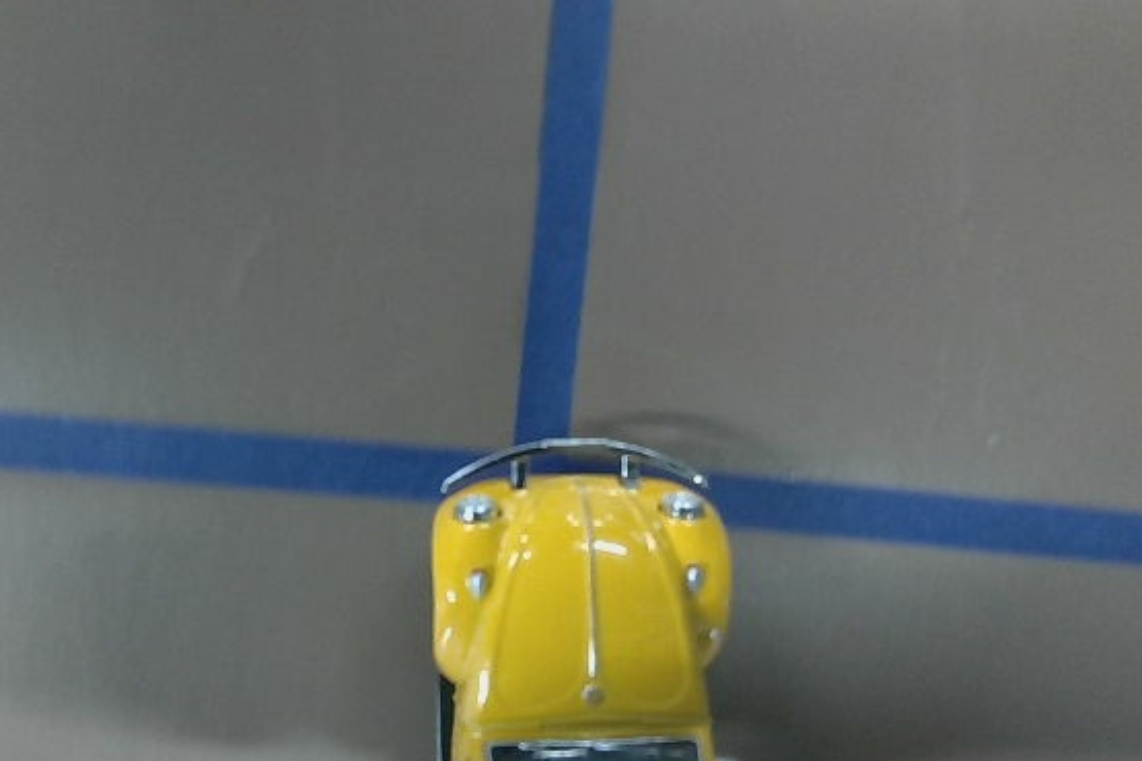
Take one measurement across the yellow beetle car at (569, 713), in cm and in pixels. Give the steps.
Physical size ≈ 3.8 cm
Opposite edges: (453, 713), (708, 713)
Size in pixels = 708 - 453 = 255 px
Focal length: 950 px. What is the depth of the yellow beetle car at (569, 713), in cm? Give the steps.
Distance from the camera = focal length · physical size / size in pixels = 950 · 3.8 / 255 = 14.2 cm
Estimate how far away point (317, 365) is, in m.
0.172
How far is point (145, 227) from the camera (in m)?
0.168
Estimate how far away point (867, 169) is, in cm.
17.3
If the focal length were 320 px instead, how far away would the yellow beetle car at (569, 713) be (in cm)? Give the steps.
Distance from the camera = focal length · physical size / size in pixels = 320 · 3.8 / 255 = 4.8 cm
